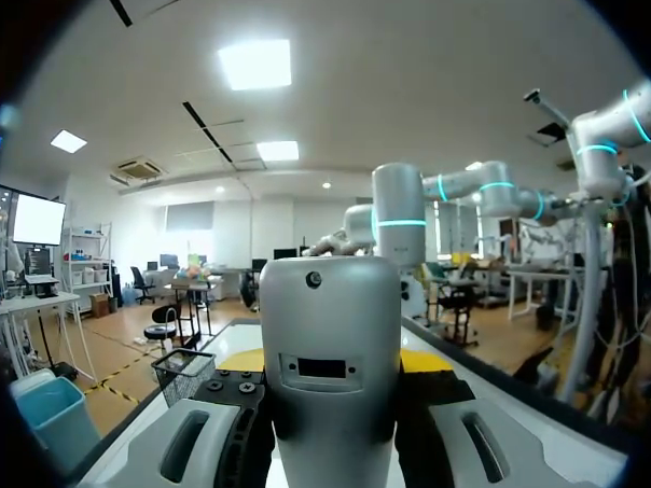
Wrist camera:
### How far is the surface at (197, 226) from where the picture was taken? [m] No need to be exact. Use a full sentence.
The distance between the lens and the surface at (197, 226) is 4.86m.

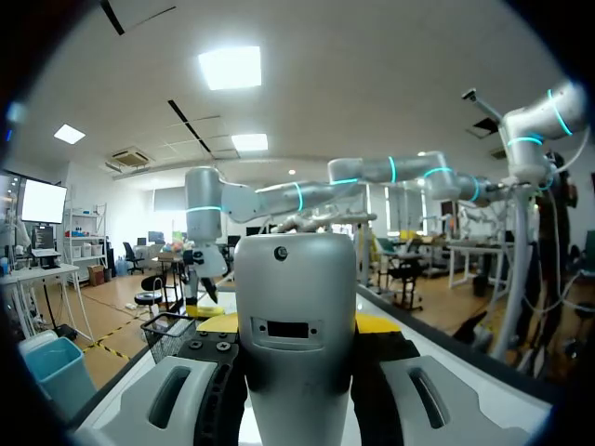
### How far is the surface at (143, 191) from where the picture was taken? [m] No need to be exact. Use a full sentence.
The distance between the lens and the surface at (143, 191) is 4.37m.

